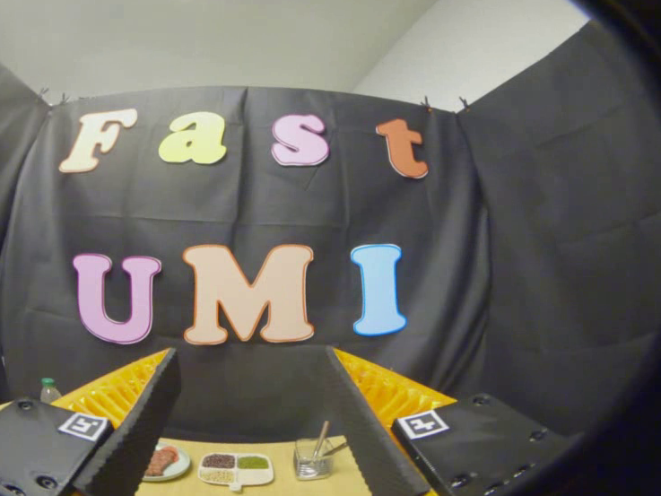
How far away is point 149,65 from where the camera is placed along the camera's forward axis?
4.545ft

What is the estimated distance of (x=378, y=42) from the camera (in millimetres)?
1548

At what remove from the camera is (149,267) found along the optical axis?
2.111 ft

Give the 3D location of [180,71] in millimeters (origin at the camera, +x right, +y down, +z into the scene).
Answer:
(-980, -1471, 1533)

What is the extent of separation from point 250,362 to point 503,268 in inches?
32.24

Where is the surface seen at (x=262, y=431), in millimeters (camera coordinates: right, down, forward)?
(-145, 571, 630)

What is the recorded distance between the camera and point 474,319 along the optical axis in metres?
0.828

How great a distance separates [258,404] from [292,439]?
166mm

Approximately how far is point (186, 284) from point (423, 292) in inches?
25.35

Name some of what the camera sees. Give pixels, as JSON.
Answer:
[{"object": "divided dish", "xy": [236, 467]}, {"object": "glass", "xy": [306, 460]}, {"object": "plate", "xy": [168, 462]}]

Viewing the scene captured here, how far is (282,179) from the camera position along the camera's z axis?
786 mm

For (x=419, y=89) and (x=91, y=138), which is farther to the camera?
(x=419, y=89)

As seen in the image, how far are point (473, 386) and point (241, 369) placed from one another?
0.746 m

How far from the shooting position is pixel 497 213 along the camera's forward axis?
0.884 m

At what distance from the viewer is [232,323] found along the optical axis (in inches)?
26.25

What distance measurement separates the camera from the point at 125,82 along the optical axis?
1447mm

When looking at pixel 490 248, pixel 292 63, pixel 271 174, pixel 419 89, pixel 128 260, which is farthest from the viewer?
pixel 292 63

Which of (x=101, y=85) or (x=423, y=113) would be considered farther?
(x=101, y=85)
